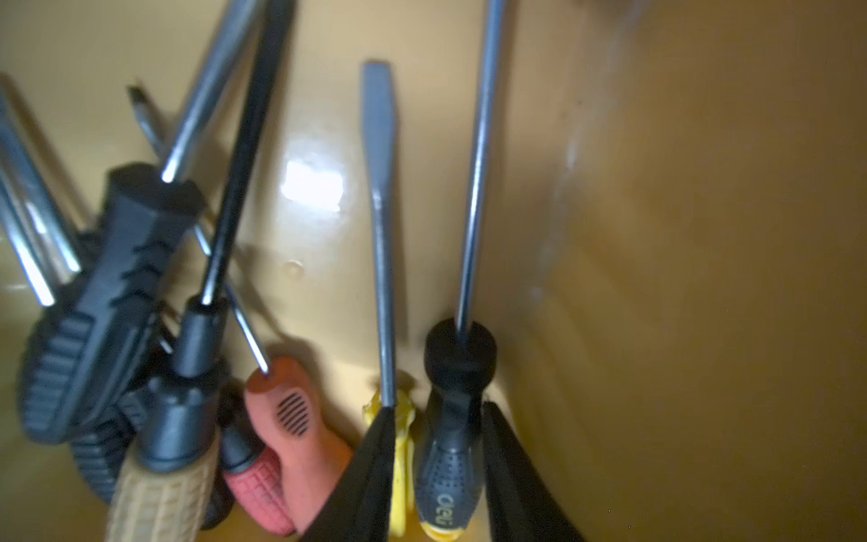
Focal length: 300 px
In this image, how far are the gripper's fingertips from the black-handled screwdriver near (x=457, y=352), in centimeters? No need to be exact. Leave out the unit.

3

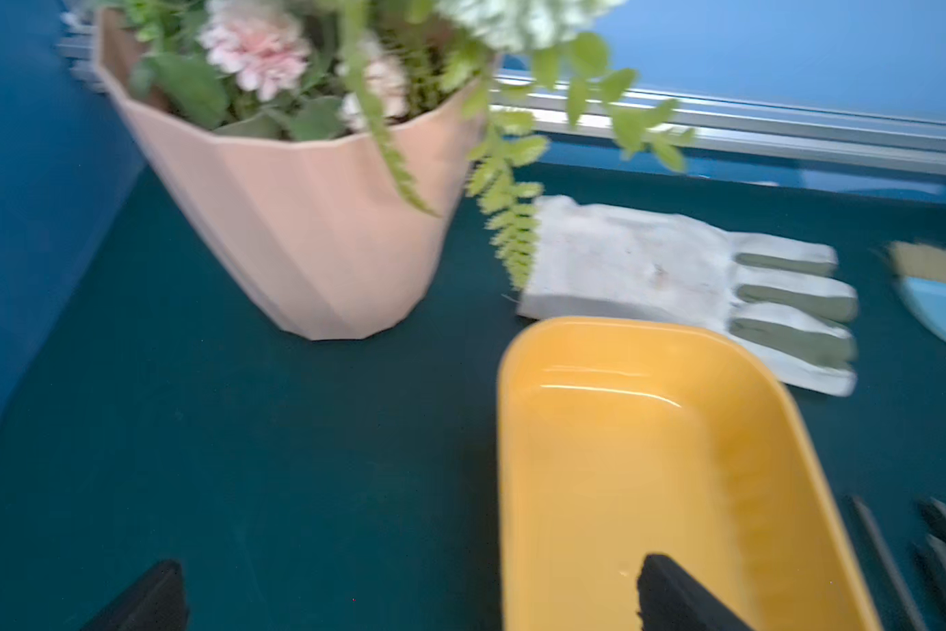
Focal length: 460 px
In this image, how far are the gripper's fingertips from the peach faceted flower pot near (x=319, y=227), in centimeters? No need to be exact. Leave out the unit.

15

